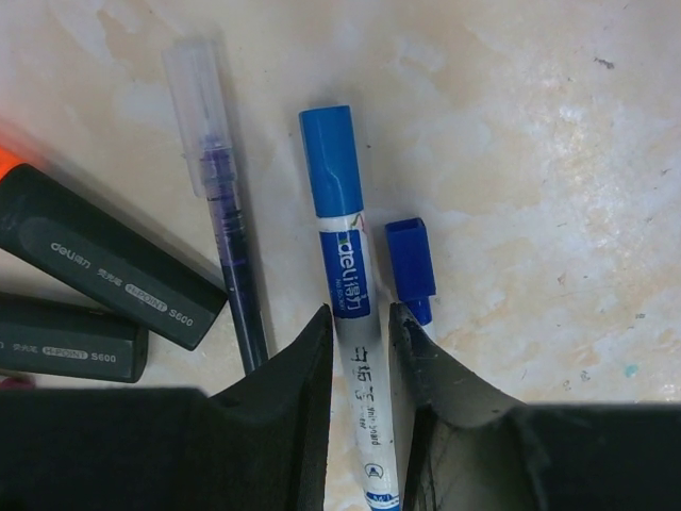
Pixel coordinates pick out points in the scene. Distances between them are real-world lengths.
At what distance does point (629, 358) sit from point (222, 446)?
16.9 cm

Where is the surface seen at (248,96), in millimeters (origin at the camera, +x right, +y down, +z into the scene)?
(-28, -48, 141)

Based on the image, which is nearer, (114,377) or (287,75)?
(287,75)

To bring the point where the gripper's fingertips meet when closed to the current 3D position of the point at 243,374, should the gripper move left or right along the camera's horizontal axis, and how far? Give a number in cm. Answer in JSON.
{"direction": "left", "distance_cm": 4.3}

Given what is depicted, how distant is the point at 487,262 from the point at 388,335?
56mm

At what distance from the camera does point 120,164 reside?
0.149 m

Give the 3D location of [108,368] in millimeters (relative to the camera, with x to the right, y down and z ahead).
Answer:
(-77, 38, 156)

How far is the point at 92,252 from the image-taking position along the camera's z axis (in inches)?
5.61

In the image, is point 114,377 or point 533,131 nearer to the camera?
point 533,131

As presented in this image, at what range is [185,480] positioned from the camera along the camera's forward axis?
0.106ft

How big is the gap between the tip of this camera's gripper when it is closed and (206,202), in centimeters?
6.2

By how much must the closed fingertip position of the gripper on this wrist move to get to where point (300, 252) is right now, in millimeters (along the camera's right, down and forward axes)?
(-21, -20, 5)

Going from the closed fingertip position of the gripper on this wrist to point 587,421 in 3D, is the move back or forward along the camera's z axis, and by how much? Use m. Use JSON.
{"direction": "back", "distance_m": 0.116}

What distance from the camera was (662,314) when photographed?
0.152 metres

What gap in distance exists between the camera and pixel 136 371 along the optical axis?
0.524 feet

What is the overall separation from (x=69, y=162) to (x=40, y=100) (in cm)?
2.0

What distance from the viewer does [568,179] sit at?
0.141 meters

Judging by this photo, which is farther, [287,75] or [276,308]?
[276,308]

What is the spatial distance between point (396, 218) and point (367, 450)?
0.260 ft

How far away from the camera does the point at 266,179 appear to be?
0.484 feet

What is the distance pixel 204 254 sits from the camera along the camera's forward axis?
0.511 ft

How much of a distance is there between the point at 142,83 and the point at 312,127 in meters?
0.056

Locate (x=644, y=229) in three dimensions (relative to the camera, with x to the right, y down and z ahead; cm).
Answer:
(9.9, -0.9, 14.4)

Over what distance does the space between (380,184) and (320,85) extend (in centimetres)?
3.5

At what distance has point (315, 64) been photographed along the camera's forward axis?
137 mm
